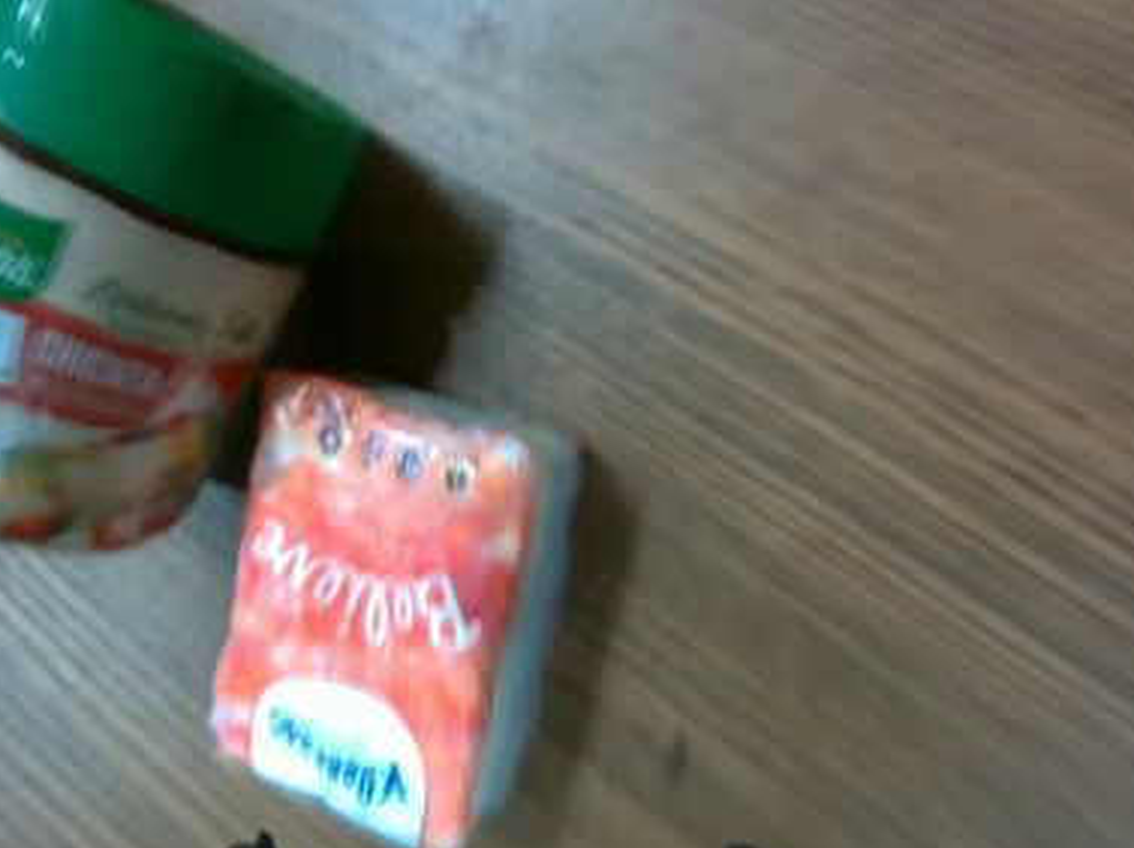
Compared to the orange-red snack packet at 401,554, does the jar at 106,172 lie to the left or the right in this wrist-camera image? left
I'm curious, is the orange-red snack packet at 401,554 wider than 40 mm? yes
Down or up in the picture: which way must the jar at 106,172 go to end up at the orange-red snack packet at 401,554? down
